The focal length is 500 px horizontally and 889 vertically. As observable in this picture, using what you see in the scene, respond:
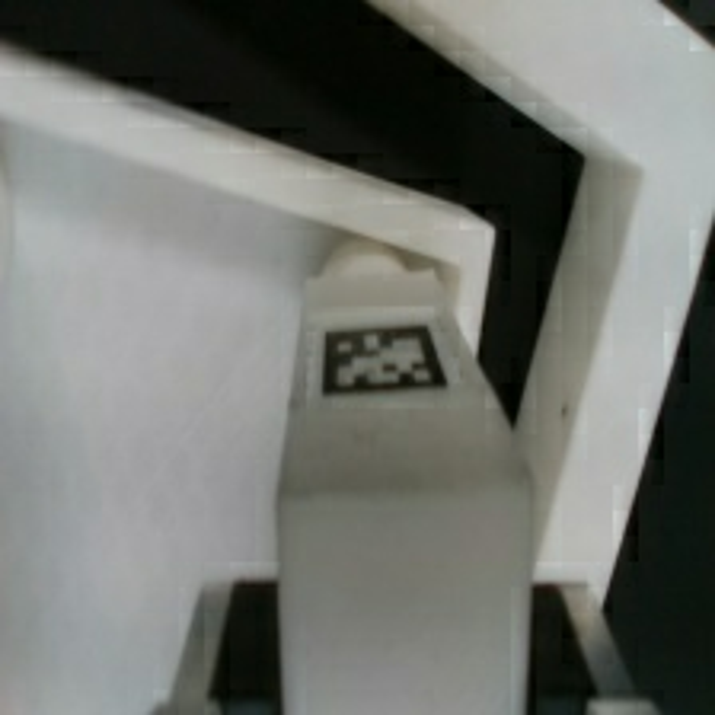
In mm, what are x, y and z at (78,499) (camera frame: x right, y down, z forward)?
(-75, 22, 133)

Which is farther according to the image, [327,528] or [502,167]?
[502,167]

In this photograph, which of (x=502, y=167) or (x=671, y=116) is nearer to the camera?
(x=671, y=116)

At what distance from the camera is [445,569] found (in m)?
0.063

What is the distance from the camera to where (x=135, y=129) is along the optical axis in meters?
0.122

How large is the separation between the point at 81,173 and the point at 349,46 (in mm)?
76

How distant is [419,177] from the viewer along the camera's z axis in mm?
145

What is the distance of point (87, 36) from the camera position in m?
0.134

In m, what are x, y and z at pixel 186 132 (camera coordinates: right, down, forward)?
(-0.043, -0.030, 0.124)

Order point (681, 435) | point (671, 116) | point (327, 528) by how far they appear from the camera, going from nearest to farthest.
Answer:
point (327, 528), point (671, 116), point (681, 435)

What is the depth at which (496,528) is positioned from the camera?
0.206 ft

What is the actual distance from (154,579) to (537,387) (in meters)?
0.113

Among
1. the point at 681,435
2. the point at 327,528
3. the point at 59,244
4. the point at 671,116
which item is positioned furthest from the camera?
the point at 681,435

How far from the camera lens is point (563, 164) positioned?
5.81 inches

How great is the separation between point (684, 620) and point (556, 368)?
8.0 cm

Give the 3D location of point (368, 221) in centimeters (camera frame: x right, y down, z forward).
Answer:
(0.2, -2.0, 13.6)

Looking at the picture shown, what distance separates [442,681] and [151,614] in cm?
10.2

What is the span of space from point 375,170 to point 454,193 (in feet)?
0.078

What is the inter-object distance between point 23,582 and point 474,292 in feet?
0.420

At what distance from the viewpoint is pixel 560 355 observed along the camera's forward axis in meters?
0.141

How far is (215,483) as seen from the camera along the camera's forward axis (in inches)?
5.62

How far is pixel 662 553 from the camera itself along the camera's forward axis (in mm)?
168

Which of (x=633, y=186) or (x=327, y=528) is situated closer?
(x=327, y=528)
